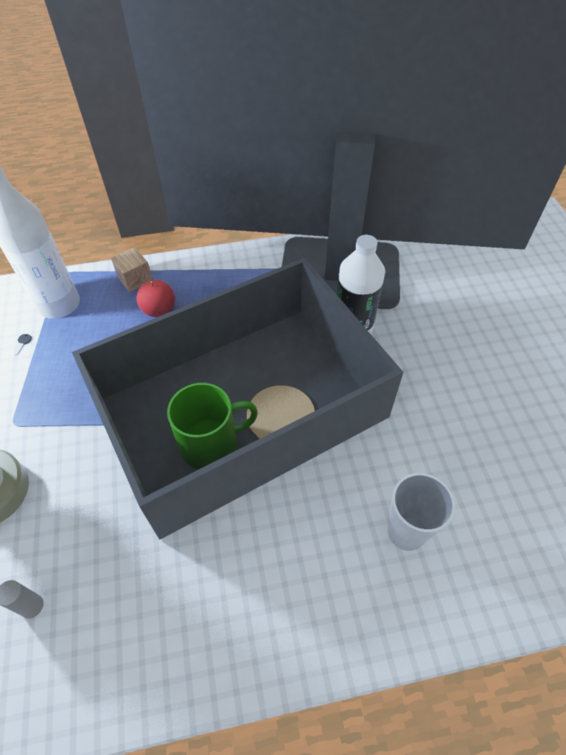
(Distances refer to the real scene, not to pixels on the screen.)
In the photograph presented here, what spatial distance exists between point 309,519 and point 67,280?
57.0 centimetres

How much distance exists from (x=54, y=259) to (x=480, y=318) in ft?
2.388

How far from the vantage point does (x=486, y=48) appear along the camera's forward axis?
0.658m

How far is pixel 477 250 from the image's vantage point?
1.034 m

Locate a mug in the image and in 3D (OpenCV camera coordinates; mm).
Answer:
[203, 418], at (-120, 62, 800)

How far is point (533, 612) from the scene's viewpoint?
2.160 feet

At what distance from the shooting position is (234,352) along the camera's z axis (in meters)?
0.886

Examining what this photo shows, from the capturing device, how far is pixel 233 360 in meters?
0.877

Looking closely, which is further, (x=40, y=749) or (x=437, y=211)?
(x=437, y=211)

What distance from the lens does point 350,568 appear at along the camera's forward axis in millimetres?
690

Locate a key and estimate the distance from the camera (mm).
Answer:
(22, 342), 904 mm

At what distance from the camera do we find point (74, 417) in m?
0.819

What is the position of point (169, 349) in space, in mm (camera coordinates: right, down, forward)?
(-178, -43, 830)

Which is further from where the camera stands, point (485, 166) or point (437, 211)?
point (437, 211)

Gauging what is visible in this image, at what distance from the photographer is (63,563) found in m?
0.695

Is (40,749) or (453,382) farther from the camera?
(453,382)

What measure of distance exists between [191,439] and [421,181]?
523 millimetres

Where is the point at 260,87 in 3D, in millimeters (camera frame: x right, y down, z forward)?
(-31, -397, 726)

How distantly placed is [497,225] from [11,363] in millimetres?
835
